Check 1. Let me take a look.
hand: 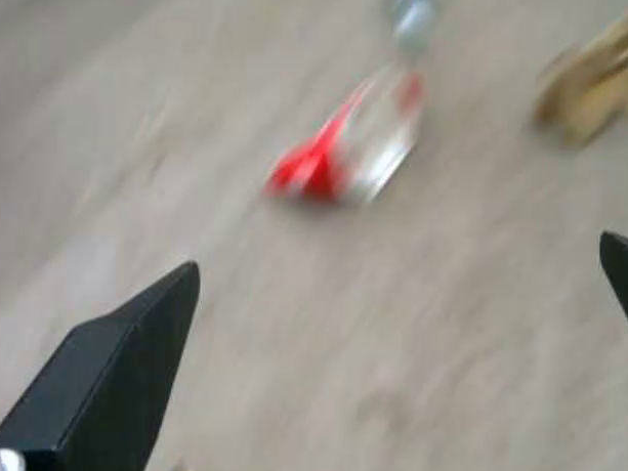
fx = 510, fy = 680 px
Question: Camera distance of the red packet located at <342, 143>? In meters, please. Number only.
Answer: 0.537

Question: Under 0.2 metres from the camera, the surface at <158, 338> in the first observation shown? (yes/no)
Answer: yes

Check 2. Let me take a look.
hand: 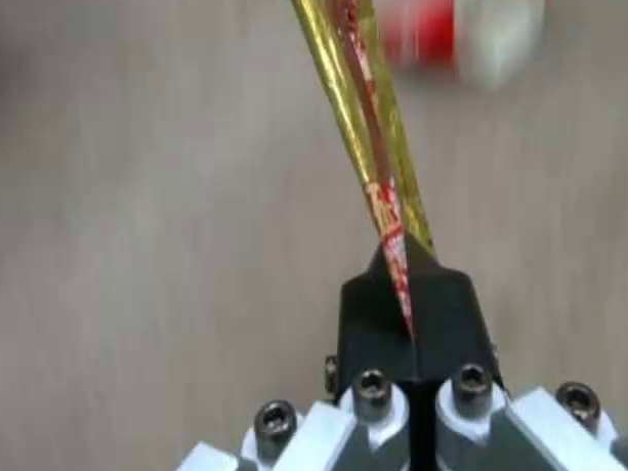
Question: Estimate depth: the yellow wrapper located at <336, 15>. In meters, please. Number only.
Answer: 0.113

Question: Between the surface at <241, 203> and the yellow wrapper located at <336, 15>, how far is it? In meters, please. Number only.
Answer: 0.224

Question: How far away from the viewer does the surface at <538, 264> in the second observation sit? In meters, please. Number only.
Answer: 0.285

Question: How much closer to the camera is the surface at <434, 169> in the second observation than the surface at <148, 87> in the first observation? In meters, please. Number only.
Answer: 0.417

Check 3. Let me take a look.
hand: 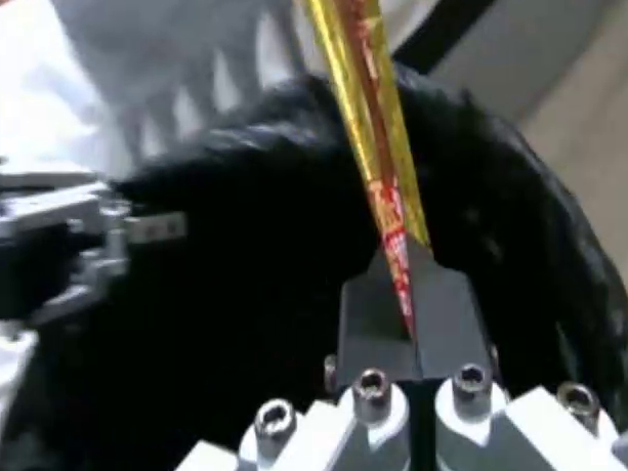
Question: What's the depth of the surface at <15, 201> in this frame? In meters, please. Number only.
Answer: 0.228

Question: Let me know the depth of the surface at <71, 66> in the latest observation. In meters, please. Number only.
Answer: 0.589

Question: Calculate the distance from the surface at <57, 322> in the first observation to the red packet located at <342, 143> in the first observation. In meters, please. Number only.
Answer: 0.299

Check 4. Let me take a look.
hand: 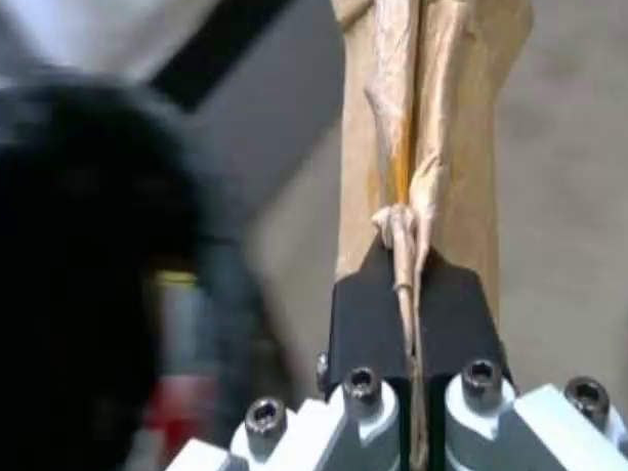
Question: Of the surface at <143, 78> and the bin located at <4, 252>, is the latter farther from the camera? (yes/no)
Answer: no

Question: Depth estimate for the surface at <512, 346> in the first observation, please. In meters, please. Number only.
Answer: 0.421

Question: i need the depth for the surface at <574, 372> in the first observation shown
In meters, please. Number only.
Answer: 0.400

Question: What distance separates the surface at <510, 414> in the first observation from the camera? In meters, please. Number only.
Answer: 0.386

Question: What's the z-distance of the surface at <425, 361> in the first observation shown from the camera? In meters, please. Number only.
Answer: 0.422

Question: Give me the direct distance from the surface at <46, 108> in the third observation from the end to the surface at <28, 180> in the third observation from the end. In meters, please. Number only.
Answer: 0.059

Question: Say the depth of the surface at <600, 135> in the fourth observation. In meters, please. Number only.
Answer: 0.625

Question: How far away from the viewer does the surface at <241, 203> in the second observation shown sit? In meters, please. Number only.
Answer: 0.330

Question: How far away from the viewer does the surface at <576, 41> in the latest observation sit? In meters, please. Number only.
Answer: 0.775

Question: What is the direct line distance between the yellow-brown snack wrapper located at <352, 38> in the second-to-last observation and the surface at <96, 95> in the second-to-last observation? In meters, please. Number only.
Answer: 0.549

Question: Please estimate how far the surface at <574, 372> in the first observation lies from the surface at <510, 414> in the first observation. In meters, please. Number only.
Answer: 0.065

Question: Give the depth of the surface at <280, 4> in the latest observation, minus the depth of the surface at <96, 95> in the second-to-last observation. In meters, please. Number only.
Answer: 0.347

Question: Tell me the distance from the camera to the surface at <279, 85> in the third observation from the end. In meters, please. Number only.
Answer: 0.388

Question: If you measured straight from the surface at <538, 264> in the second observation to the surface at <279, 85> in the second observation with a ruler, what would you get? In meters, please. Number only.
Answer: 0.212

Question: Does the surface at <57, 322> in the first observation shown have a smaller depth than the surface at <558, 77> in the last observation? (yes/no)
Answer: yes

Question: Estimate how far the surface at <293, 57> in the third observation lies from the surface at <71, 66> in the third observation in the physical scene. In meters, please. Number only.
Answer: 0.265

